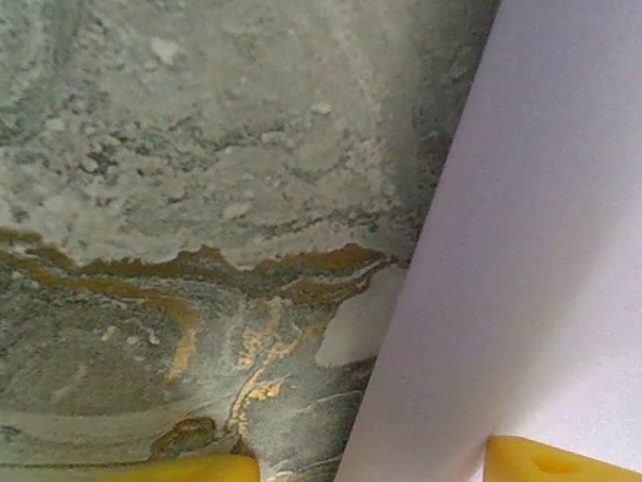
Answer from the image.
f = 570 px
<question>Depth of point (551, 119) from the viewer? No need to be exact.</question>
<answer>Approx. 7cm.</answer>
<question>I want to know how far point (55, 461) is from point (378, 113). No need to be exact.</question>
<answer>Approx. 6cm.</answer>
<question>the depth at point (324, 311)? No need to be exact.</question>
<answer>Approx. 8cm.</answer>
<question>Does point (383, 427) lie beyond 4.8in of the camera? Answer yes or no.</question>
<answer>No.</answer>
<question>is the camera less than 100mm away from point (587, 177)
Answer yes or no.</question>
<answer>Yes.</answer>
